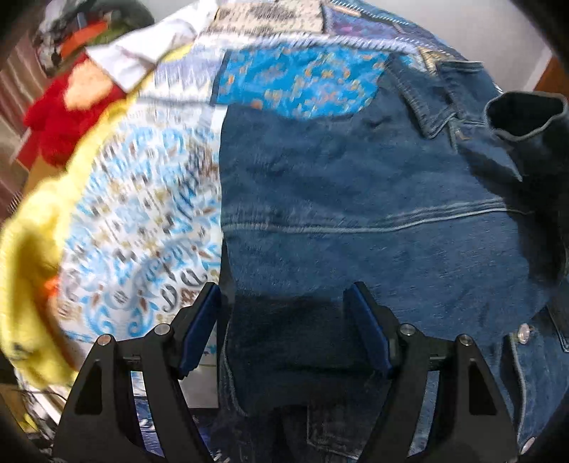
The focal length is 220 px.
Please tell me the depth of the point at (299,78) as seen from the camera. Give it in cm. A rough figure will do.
21

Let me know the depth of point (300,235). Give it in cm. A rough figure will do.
13

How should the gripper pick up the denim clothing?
Pinch a raised fold of the fabric firmly and lift slowly, without catching the cover underneath.

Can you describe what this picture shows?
Dark blue denim clothing lies on a colorful patterned patchwork cover, with red and yellow fabric items off to the left and black gripper fingers reaching in from below.

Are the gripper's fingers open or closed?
They are open, with a wide gap between them.

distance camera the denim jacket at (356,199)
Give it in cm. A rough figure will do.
14

